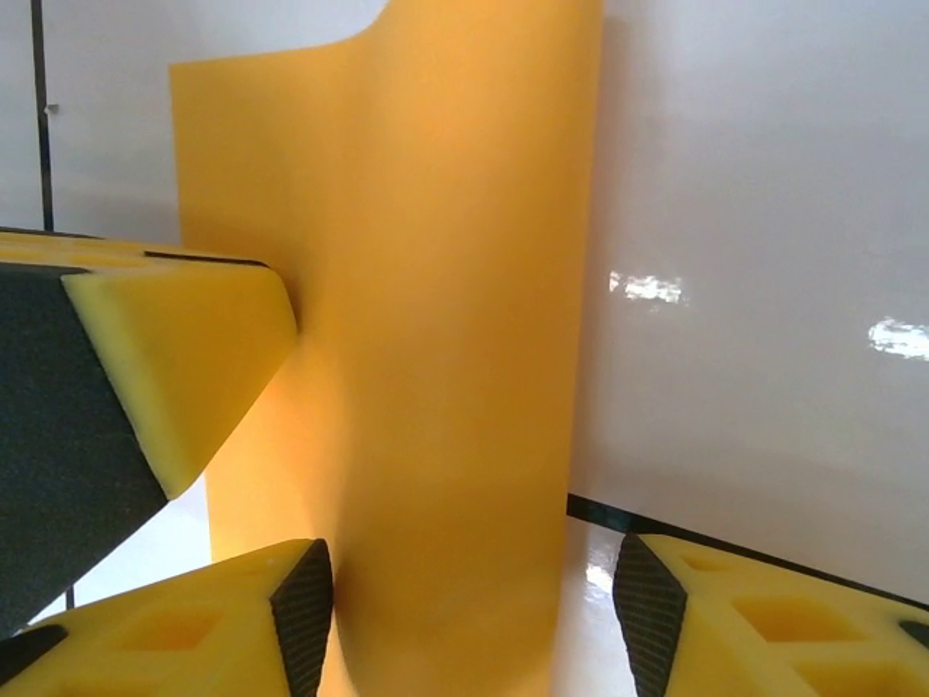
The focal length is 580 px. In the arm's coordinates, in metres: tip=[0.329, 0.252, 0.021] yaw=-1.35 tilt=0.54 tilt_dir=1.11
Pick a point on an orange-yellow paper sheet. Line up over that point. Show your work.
Orange-yellow paper sheet: pixel (401, 166)
Spot straight below the gripper: (476, 566)
Error right in the picture ~ -0.008 m
Error up in the picture ~ 0.063 m
Picture right, in the arm's axes = (cos(yaw), sin(yaw)) = (cos(-1.35), sin(-1.35)) = (0.219, -0.976)
Picture up, in the arm's axes = (-sin(yaw), cos(yaw)) = (0.976, 0.219)
Move = error right * picture right + error up * picture up = -0.008 * (0.219, -0.976) + 0.063 * (0.976, 0.219) = (0.060, 0.022) m
Target = tip + move = (0.329, 0.252) + (0.060, 0.022) = (0.389, 0.274) m
Length of the move = sqrt(0.060**2 + 0.022**2) = 0.064 m
Lined up already (within 0.02 m)? 0.064 >= 0.02, so no
